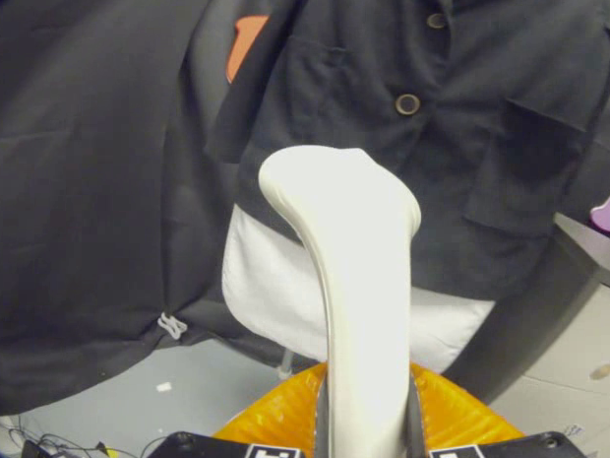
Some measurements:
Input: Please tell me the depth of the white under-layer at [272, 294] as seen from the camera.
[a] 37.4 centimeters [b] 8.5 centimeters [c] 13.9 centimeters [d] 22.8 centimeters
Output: a
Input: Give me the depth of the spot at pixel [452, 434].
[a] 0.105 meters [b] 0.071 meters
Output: b
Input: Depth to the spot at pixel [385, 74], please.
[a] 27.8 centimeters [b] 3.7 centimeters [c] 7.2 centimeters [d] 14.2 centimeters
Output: a
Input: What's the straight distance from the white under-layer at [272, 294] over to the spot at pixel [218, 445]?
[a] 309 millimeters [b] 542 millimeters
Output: a
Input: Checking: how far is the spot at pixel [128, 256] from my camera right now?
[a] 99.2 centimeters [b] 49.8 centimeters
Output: a
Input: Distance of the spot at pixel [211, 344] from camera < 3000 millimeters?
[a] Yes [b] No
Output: a
